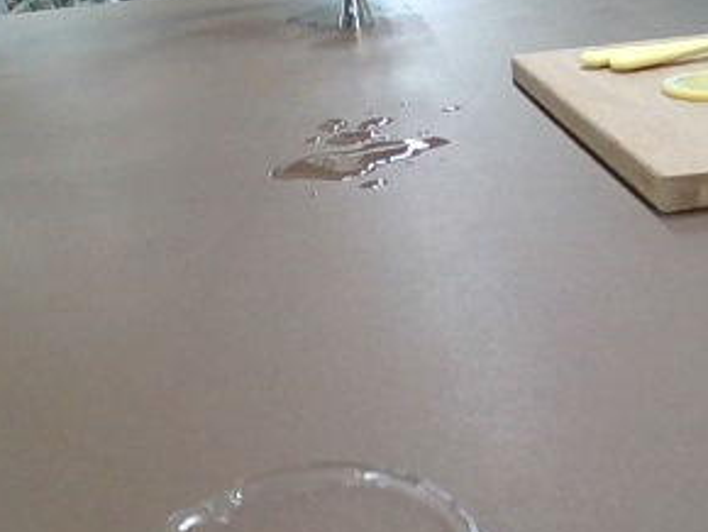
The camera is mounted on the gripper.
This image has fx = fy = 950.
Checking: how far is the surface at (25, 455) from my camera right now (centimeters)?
27.1 centimetres
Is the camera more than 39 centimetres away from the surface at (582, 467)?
No
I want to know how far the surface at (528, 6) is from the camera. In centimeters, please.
106.5 centimetres
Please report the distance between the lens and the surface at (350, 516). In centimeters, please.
18.0 centimetres
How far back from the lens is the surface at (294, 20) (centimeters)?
117.5 centimetres
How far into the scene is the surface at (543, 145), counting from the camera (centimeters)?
52.9 centimetres
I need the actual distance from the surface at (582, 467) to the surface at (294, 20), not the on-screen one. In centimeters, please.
101.0 centimetres
